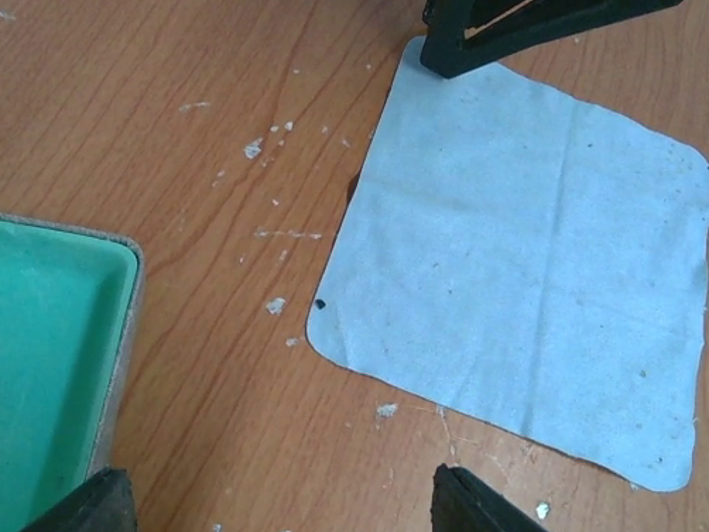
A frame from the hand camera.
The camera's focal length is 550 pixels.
Estimate the light blue cloth's real width, not how big it looks in the image. Tell me briefly.

The physical width of the light blue cloth comes out to 13.4cm.

